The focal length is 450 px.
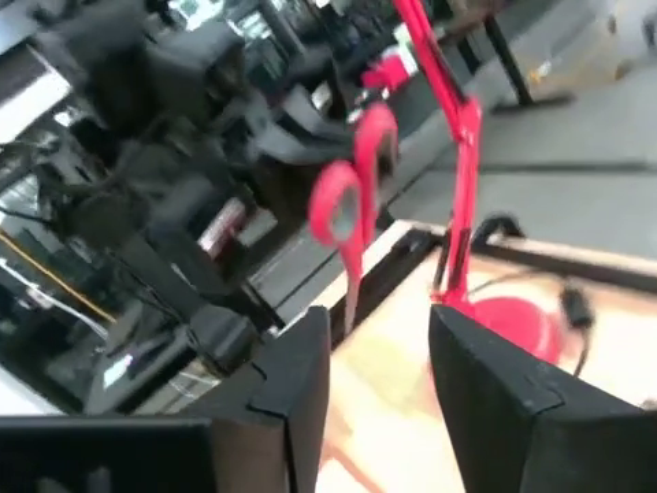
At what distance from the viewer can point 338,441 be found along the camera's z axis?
1.816 ft

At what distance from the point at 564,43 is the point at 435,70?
4.057 meters

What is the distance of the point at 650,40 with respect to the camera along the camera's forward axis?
2.808m

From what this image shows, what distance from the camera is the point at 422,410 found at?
511 millimetres

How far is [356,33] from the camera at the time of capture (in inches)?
147.39

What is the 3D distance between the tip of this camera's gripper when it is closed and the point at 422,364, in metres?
0.491

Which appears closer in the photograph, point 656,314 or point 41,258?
point 656,314

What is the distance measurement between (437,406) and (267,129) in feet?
1.234

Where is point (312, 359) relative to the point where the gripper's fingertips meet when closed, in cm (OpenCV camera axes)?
(-1.6, 0.0, -3.4)

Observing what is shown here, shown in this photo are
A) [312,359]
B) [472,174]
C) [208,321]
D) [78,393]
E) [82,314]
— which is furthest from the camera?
[78,393]

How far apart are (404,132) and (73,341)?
3.210 m

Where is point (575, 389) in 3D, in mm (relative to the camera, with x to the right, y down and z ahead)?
(36, 21, 64)

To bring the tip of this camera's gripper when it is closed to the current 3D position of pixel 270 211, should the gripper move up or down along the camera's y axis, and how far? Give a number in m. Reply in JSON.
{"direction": "up", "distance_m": 0.039}

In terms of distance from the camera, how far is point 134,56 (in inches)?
11.36

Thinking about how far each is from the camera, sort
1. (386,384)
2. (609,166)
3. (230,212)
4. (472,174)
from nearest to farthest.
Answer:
(230,212), (472,174), (386,384), (609,166)

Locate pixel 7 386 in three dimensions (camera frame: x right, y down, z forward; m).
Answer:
(-2.261, 0.989, 3.156)

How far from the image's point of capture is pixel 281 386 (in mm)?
65

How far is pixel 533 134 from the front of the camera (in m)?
2.842

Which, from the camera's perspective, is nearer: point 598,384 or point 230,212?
point 230,212

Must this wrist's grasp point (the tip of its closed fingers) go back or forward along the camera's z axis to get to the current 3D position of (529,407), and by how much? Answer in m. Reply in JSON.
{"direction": "back", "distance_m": 0.049}

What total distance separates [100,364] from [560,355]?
3.736 ft

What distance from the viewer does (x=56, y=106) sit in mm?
3076

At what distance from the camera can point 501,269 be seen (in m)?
0.610

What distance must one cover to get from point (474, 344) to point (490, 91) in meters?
4.046

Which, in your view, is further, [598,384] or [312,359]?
[598,384]

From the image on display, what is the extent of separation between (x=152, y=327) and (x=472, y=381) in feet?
3.752

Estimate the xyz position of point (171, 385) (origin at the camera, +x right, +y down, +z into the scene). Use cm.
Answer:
(-33.6, 29.8, 95.8)
